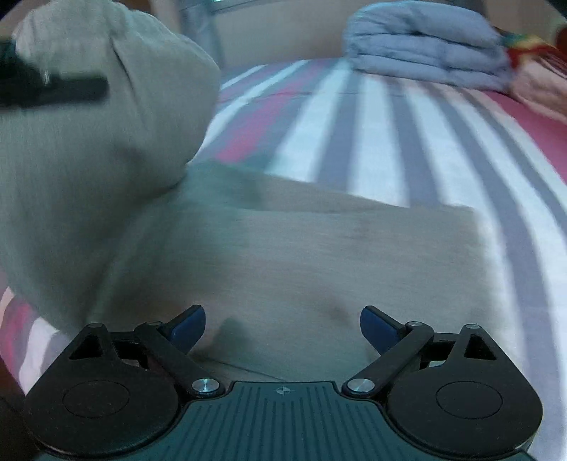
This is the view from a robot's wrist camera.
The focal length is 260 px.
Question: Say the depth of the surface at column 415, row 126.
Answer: 0.349 meters

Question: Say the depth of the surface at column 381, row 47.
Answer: 0.568 meters

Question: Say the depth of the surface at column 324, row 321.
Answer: 0.170 meters

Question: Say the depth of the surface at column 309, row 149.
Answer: 0.334 meters

